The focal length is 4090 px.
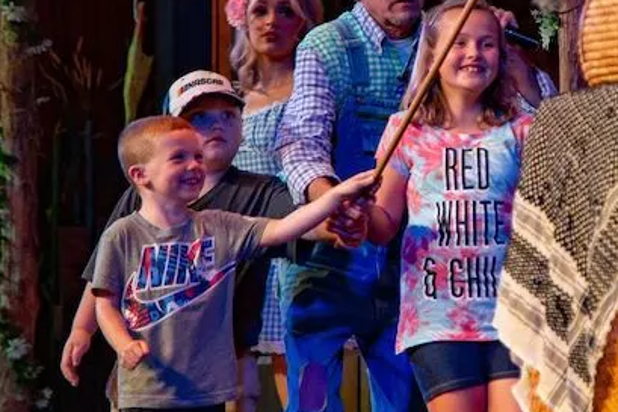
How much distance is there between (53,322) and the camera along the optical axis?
1850 cm

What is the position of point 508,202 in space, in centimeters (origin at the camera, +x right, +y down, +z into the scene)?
(51, -1, 1048)

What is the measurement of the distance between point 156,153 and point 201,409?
2.24 ft

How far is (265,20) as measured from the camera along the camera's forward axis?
1297cm

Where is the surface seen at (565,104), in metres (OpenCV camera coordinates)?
(0.55, -0.22, 8.80)

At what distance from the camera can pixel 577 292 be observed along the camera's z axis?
8.44 meters

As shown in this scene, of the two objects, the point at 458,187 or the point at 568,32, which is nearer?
the point at 458,187

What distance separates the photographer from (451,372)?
10.4 meters

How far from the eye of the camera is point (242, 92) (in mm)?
13245

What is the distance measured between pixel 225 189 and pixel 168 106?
0.54m

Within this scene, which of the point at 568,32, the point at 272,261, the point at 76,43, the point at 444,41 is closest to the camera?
the point at 444,41

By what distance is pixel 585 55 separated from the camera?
882 cm

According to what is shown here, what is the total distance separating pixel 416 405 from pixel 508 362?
4.51 feet

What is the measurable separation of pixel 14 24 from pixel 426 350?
7.91 metres

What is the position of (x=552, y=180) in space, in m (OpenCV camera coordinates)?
(0.52, -0.06, 8.78)

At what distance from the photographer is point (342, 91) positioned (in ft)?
38.8

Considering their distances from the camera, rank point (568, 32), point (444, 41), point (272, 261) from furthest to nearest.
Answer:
point (568, 32) → point (272, 261) → point (444, 41)

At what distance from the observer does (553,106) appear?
29.2 feet

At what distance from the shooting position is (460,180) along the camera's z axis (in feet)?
34.3

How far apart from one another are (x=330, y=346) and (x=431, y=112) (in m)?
1.16

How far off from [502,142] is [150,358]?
1053mm

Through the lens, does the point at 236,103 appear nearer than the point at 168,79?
Yes

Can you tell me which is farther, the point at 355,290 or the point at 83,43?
the point at 83,43
